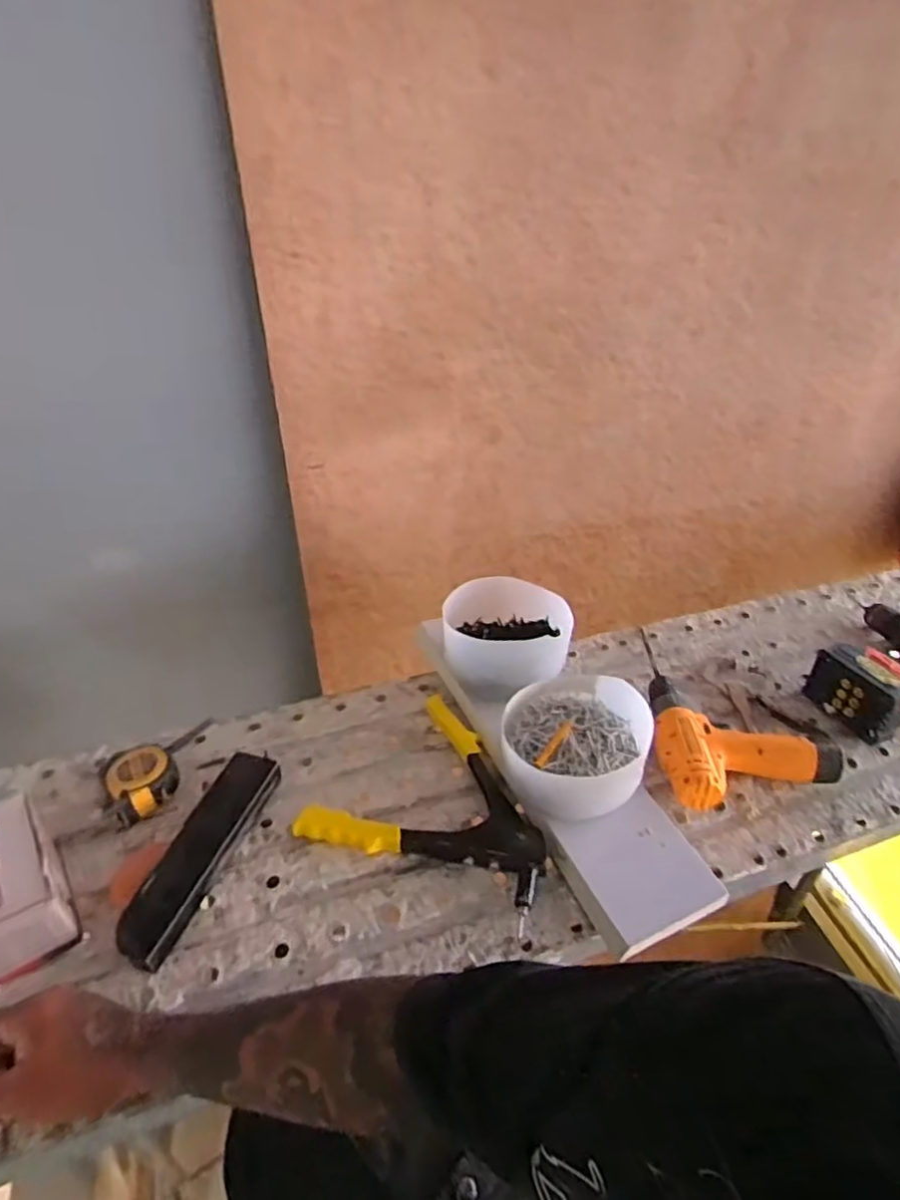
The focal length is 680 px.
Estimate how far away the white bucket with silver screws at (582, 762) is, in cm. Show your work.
Edges: (499, 739), (653, 739)
Actual span ≈ 16.5 cm
Apparent span = 653 − 499 = 154 px
Depth = focal length × actual span ÷ apparent span = 680 × 16.5 ÷ 154 = 72.9 cm
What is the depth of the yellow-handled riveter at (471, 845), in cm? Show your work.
Edges: (292, 826), (546, 859)
Actual span ≈ 27.5 cm
Apparent span = √((546 − 292)² + (859 − 826)²) = 256 px
Depth = focal length × actual span ÷ apparent span = 680 × 27.5 ÷ 256 = 73.0 cm
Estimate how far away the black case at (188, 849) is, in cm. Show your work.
Edges: (267, 756), (126, 959)
Actual span ≈ 23.8 cm
Apparent span = √((267 − 126)² + (959 − 756)²) = 247 px
Depth = focal length × actual span ÷ apparent span = 680 × 23.8 ÷ 247 = 65.5 cm
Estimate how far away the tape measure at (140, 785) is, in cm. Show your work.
Edges: (105, 797), (178, 768)
Actual span ≈ 8.2 cm
Apparent span = √((178 − 105)² + (797 − 768)²) = 79 px
Depth = focal length × actual span ÷ apparent span = 680 × 8.2 ÷ 79 = 70.6 cm
